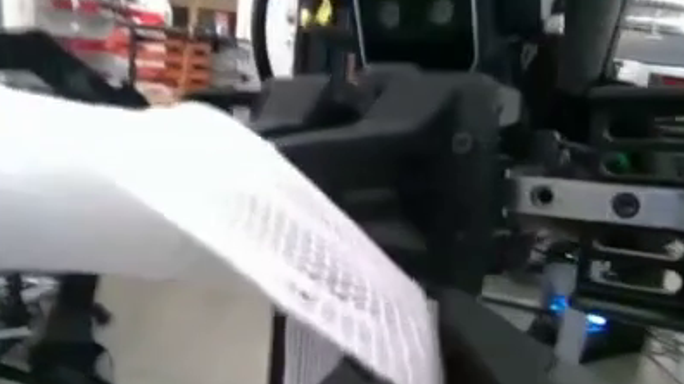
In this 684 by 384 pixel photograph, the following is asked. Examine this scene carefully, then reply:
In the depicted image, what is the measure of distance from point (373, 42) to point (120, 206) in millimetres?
127

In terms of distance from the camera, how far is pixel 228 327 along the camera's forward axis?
2.343 meters

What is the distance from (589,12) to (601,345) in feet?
8.081

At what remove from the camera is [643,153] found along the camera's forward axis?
132 mm

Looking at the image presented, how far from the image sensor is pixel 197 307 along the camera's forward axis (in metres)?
2.491

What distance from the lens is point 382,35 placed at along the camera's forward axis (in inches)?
7.29

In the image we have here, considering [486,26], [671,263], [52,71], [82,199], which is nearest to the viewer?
[82,199]

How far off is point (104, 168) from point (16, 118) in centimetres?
1.4

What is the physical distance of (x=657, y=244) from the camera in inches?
5.14

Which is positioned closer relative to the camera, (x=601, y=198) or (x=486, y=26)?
(x=601, y=198)

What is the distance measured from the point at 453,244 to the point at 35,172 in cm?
9.4

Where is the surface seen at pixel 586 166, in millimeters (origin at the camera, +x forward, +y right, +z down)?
(139, 62, -6)

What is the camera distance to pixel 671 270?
12.7 centimetres

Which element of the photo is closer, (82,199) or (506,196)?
(82,199)

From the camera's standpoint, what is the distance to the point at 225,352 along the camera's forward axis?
2144mm

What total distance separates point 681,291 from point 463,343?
0.074m

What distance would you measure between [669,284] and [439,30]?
0.323ft

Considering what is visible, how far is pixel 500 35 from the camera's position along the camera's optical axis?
174 mm

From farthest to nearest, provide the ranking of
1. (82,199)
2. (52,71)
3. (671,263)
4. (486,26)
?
(52,71) > (486,26) > (671,263) > (82,199)

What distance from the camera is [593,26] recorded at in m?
0.203

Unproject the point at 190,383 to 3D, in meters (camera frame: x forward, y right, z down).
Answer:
(1.931, -0.520, 0.662)

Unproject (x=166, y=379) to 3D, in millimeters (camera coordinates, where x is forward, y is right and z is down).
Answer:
(1928, -602, 648)
